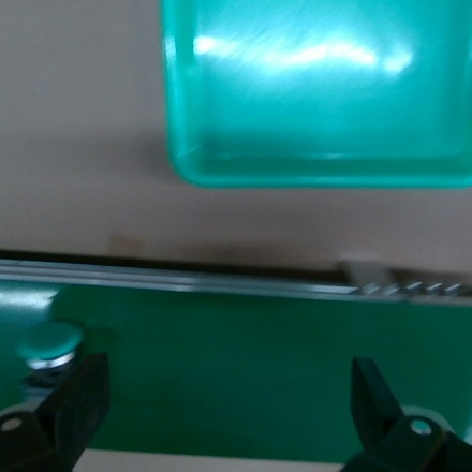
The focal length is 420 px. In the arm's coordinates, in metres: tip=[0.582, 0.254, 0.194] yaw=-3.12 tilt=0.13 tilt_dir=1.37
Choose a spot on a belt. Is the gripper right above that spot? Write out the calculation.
Belt: at (238, 364)
Going straight down, the gripper lands at: (252, 230)
Error right in the image ≈ -0.010 m
Error up in the image ≈ -0.086 m
Image right, in the arm's axes = (cos(yaw), sin(yaw)) = (cos(-3.12), sin(-3.12)) = (-1.000, -0.022)
Image up, in the arm's axes = (-sin(yaw), cos(yaw)) = (0.022, -1.000)
Move = error right × image right + error up × image up = -0.010 × (-1.000, -0.022) + (-0.086) × (0.022, -1.000) = (0.008, 0.086) m
New position = tip + move = (0.582, 0.254) + (0.008, 0.086) = (0.590, 0.340) m
Length of the move = √(0.008² + 0.086²) = 0.086 m
Lined up (within 0.02 m)? 0.086 ≥ 0.02, so no
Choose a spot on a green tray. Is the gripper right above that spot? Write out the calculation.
Green tray: at (344, 64)
Going straight down, the gripper lands at: (252, 230)
Error right in the image ≈ 0.073 m
Error up in the image ≈ 0.132 m
Image right, in the arm's axes = (cos(yaw), sin(yaw)) = (cos(-3.12), sin(-3.12)) = (-1.000, -0.022)
Image up, in the arm's axes = (-sin(yaw), cos(yaw)) = (0.022, -1.000)
Move = error right × image right + error up × image up = 0.073 × (-1.000, -0.022) + 0.132 × (0.022, -1.000) = (-0.070, -0.134) m
New position = tip + move = (0.582, 0.254) + (-0.070, -0.134) = (0.512, 0.120) m
Length of the move = √((-0.070)² + (-0.134)²) = 0.151 m
Lined up (within 0.02 m)? 0.151 ≥ 0.02, so no
